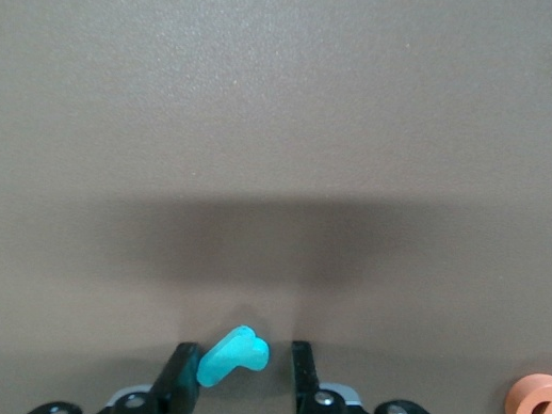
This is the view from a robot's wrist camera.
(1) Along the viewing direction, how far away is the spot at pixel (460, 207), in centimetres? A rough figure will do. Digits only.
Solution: 15
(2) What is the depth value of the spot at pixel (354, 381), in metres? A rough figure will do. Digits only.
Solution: 0.16
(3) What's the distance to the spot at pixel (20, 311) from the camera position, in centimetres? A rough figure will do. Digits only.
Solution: 15
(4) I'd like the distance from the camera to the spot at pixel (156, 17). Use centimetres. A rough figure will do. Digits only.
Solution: 13
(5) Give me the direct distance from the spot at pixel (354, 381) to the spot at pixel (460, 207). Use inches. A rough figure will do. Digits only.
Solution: 3
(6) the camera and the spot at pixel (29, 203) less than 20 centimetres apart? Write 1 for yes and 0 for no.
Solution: 1
